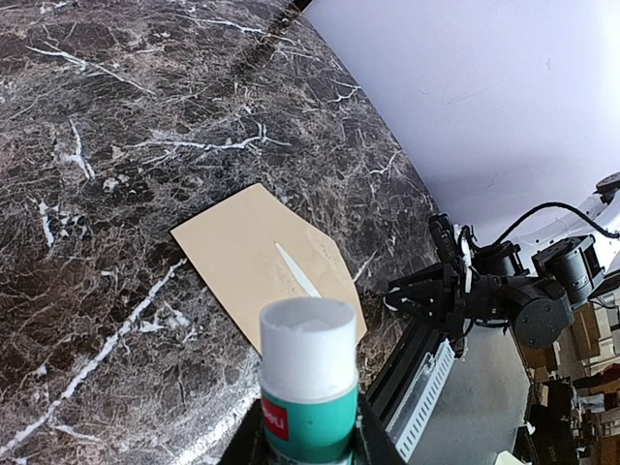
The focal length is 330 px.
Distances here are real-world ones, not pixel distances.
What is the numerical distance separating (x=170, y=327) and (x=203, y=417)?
80 mm

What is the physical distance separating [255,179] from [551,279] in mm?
369

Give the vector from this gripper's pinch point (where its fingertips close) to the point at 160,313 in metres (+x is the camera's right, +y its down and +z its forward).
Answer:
(-0.119, 0.011, 0.159)

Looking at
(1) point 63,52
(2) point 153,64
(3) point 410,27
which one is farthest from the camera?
(3) point 410,27

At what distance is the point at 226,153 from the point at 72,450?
1.079 ft

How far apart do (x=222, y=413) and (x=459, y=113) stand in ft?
2.42

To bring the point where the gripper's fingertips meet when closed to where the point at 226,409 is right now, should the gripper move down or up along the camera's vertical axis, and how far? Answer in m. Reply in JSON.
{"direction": "down", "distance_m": 0.095}

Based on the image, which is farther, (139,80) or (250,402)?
(139,80)

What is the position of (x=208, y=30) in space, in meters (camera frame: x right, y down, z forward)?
(-0.145, -0.317, 0.439)

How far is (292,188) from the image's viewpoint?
41.6 cm

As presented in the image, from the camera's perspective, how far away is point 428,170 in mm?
767

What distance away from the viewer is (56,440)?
0.514ft

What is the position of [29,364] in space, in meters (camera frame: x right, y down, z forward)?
(-0.192, 0.092, 0.167)

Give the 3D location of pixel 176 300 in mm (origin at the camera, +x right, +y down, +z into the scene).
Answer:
(-106, 57, 266)

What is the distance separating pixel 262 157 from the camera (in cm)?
40.3

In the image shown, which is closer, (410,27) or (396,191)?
(396,191)

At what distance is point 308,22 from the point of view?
69.5cm

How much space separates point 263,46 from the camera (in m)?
0.52

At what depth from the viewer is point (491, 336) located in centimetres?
65.6

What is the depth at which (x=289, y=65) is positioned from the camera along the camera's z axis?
543 millimetres

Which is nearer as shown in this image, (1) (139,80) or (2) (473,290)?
(1) (139,80)

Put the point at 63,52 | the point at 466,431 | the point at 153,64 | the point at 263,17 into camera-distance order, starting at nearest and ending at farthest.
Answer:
the point at 63,52 < the point at 153,64 < the point at 466,431 < the point at 263,17

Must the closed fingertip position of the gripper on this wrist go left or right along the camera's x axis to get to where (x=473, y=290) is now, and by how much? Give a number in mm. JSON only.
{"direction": "right", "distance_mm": 203}

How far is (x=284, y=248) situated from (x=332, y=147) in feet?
0.76

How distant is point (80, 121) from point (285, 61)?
15.32 inches

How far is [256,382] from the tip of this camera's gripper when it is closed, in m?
0.21

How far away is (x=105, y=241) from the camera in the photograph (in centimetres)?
24.2
